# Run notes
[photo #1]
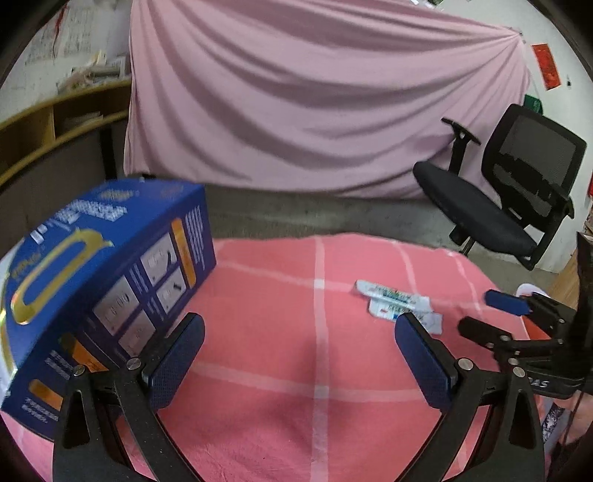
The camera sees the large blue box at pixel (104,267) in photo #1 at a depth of 2.8 inches.
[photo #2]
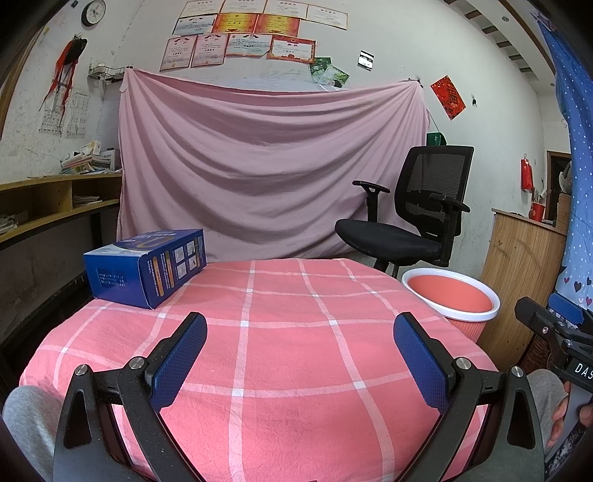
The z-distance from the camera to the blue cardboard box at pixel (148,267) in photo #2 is 9.5 inches.
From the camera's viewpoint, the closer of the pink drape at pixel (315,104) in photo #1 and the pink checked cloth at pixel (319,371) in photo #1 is the pink checked cloth.
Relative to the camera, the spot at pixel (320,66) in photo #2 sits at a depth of 40.3 inches.
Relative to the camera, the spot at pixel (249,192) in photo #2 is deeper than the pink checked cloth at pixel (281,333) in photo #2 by 34.7 inches.
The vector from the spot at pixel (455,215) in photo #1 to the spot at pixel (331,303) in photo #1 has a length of 21.0 inches.
